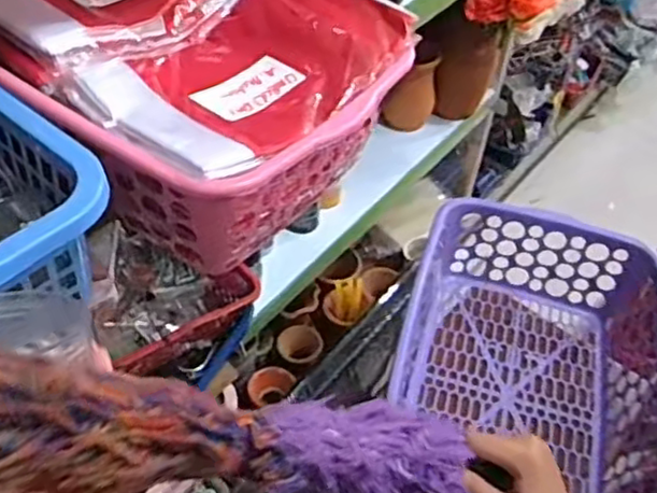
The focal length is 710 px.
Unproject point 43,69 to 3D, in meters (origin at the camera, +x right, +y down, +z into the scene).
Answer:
(-0.241, -0.149, 0.599)

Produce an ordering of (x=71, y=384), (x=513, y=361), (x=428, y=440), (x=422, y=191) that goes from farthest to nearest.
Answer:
(x=422, y=191)
(x=513, y=361)
(x=428, y=440)
(x=71, y=384)

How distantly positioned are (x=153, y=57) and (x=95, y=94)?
0.091 m

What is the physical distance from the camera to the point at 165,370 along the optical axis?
99.6cm

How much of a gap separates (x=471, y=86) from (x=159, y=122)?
3.255ft

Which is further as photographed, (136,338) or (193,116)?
(136,338)

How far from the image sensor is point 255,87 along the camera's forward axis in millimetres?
665

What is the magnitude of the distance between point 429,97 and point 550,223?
1.764ft

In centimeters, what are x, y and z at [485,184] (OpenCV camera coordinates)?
(44.6, -17.6, 206.4)

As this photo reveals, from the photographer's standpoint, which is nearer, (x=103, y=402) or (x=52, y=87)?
(x=103, y=402)

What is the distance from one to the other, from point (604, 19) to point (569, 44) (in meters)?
0.314

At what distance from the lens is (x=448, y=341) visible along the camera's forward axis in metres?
1.041

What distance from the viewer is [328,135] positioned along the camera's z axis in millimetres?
614

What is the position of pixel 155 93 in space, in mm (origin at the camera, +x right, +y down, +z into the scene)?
(-153, -135, 629)

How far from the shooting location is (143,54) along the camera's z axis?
0.670 m

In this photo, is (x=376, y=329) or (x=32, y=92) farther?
(x=376, y=329)

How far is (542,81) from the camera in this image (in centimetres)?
204.3

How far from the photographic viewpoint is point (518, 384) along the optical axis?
3.297 ft

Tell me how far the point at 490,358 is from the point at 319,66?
53.8cm

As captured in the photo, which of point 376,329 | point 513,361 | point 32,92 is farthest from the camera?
point 376,329

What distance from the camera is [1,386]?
0.310 m

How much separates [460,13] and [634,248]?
1.836 ft

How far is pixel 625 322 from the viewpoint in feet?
3.483
